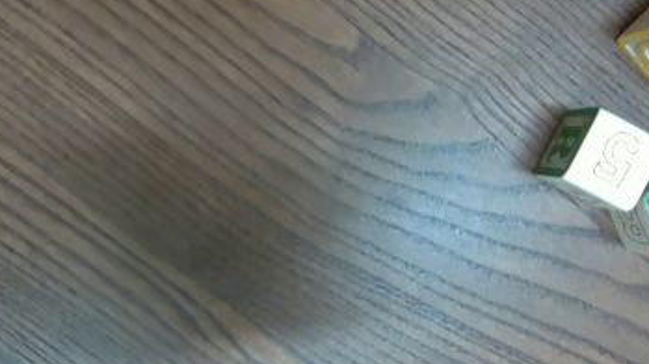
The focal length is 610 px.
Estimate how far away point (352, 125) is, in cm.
24.9
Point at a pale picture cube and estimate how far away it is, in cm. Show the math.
Pixel: (601, 158)
Opposite edges: (554, 133), (646, 181)
Size in pixels = √((646 − 554)² + (181 − 133)²) = 104 px
Actual size ≈ 3.9 cm
Depth = focal length × actual size / size in pixels = 610 × 3.9 / 104 = 22.9 cm
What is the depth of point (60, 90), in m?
0.241
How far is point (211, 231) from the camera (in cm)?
25.0
